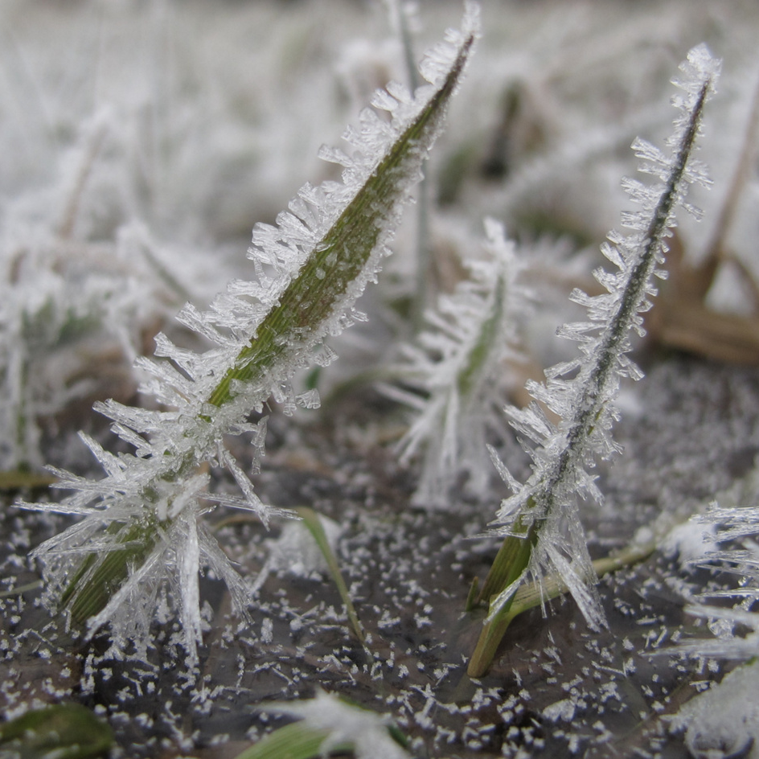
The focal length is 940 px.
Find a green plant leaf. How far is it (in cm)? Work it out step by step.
Location: (333, 568)
Opposite edges: (305, 506), (367, 651)
Size in pixels = sqrt((367 - 305)^2 + (651 - 506)^2) = 158 px
Actual size: about 1.4 cm
Distance = focal length * actual size / size in pixels = 940 * 1.4 / 158 = 8.3 cm
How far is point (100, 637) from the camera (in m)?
0.075
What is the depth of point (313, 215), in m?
0.071
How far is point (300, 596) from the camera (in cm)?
8.5
